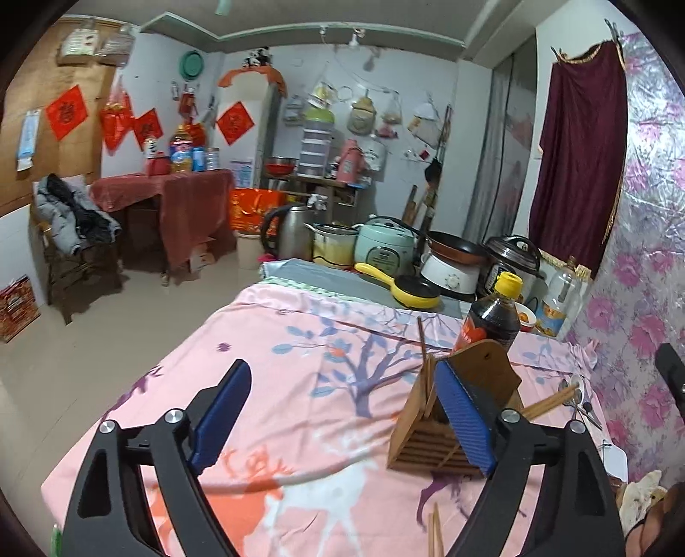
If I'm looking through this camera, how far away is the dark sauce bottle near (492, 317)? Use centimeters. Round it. roughly 28 cm
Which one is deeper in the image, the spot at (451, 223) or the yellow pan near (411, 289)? the spot at (451, 223)
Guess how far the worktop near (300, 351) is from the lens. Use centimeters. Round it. roughly 49 cm
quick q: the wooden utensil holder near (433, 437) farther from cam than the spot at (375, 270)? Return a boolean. false
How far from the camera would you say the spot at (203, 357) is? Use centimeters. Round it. roughly 42 cm
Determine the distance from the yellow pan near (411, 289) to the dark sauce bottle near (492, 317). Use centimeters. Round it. roughly 47 cm
